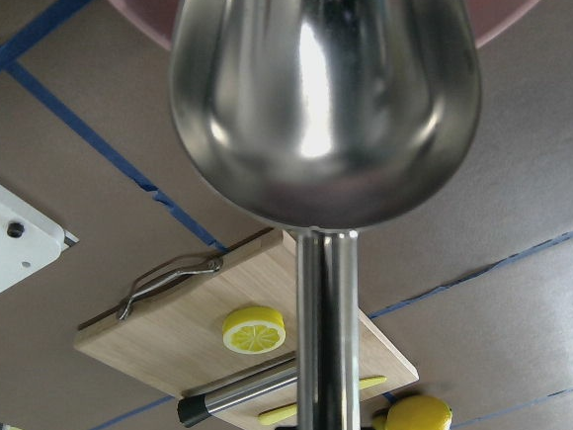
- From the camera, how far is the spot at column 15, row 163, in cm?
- It's about 30.9 cm away.
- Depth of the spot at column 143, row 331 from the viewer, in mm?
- About 434 mm.
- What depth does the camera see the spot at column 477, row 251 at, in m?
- 0.437 m from the camera.
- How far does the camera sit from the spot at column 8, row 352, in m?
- About 0.464 m.
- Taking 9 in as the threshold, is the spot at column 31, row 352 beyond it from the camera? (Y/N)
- Y
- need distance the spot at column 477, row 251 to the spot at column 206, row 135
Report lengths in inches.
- 14.6 in
